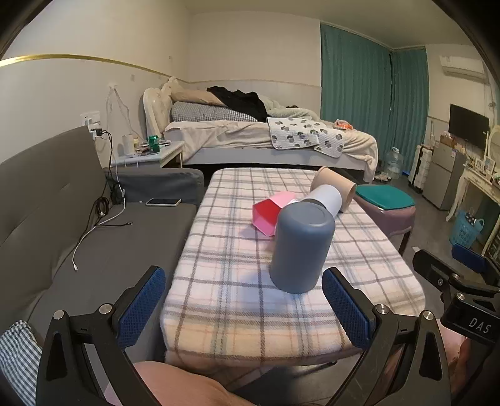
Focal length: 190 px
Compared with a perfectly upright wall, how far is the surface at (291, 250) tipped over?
Roughly 2 deg
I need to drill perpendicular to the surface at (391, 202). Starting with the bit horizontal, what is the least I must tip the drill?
Roughly 87 deg
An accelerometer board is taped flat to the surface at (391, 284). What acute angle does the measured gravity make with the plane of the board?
Roughly 90 deg
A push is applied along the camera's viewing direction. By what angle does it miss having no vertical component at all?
Roughly 28 deg
